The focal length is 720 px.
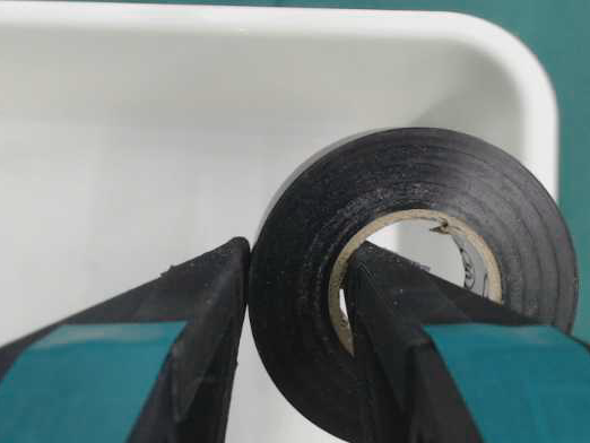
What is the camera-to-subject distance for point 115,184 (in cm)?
25.2

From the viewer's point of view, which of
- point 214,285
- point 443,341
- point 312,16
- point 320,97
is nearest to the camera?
point 443,341

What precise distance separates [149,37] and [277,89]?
0.043 m

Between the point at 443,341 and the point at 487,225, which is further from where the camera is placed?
the point at 487,225

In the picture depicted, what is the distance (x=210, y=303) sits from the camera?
10.8cm

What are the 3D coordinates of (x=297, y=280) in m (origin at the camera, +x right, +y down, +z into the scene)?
(0.001, 0.011, 0.137)

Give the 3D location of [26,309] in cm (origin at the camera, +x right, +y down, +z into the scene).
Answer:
(-9.1, 3.0, 24.5)

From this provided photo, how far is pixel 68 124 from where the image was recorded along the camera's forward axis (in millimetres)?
255

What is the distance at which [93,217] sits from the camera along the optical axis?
25.0 cm

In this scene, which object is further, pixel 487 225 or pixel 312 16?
pixel 312 16

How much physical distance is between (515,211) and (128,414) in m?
0.088

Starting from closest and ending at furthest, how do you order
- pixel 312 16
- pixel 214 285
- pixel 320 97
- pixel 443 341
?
pixel 443 341, pixel 214 285, pixel 312 16, pixel 320 97

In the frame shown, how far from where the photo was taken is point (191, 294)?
115mm

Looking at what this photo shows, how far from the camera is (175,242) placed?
0.805ft

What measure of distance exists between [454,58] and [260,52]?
0.057m

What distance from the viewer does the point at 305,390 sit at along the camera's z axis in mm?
139

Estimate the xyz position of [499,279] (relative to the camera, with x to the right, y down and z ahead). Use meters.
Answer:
(0.037, 0.011, 0.135)

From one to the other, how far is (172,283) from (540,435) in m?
0.070

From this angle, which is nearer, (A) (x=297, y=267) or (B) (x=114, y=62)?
(A) (x=297, y=267)

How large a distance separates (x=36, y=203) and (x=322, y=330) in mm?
152

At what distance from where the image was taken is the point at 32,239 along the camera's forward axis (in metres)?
0.250

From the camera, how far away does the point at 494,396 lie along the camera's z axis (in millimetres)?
77

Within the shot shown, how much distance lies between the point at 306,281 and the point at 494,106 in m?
0.107
